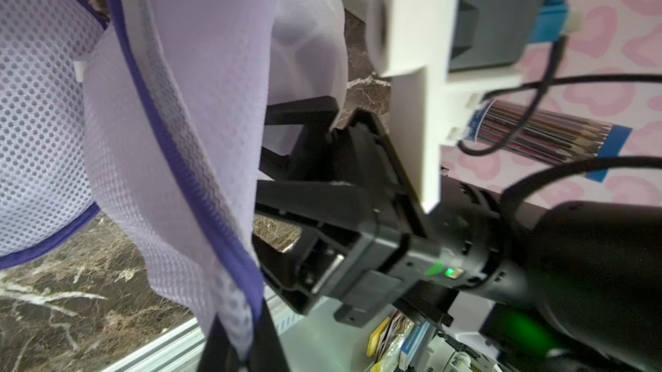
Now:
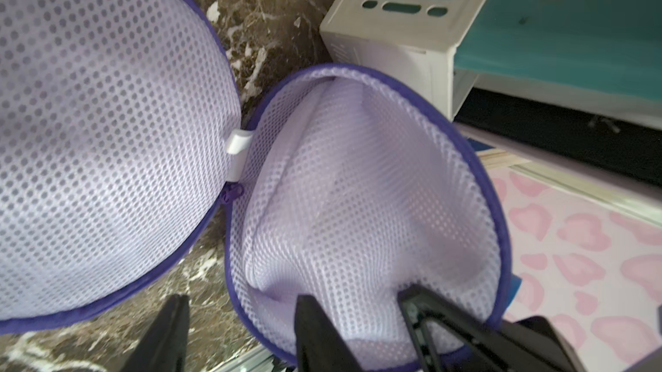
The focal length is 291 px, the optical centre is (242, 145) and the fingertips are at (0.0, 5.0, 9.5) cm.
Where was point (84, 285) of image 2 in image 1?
[17, 228]
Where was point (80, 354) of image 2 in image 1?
[66, 286]
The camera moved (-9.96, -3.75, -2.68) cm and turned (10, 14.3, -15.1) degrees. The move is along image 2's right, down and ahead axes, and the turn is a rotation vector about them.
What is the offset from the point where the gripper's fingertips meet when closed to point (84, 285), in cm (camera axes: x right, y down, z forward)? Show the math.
Match in image 1: (17, 228)
Lens distortion: small
Without the rotation = (17, 228) rotated by (-10, -14.3, 15.1) degrees = (-181, 223)
Parallax in x = -181 - 84 = -265 px
Pixels from centre = -181 - 242 = -423 px
Depth = (focal length * move right - pixels from centre * move ahead) / parallax = (291 * (-9.96) - (-423) * (-2.68)) / (-265) = (-2898.36 - 1133.64) / (-265) = -4032 / (-265) = 15.2 cm
Right of the camera ~ -8.3 cm
Down from the camera ~ 6.8 cm
From the fingertips = (right, down, depth) - fingertips = (-8.3, 6.8, 15.2) - (0.0, 5.0, 9.5) = (-8.3, 1.8, 5.7) cm
Would closing now pinch that exact spot? no
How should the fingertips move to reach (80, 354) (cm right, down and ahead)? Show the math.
Match in image 1: (66, 286)
Lens distortion: small
Without the rotation = (66, 286) rotated by (-10, -14.3, 15.1) degrees = (-138, 318)
Parallax in x = -138 - 80 = -218 px
Pixels from centre = -138 - 242 = -380 px
Depth = (focal length * move right - pixels from centre * move ahead) / parallax = (291 * (-9.96) - (-380) * (-2.68)) / (-218) = (-2898.36 - 1018.4) / (-218) = -3916.76 / (-218) = 18.0 cm
Right of the camera ~ -10.0 cm
Down from the camera ~ 12.1 cm
From the fingertips = (right, down, depth) - fingertips = (-10.0, 12.1, 18.0) - (0.0, 5.0, 9.5) = (-10.0, 7.1, 8.5) cm
Would closing now pinch that exact spot? no
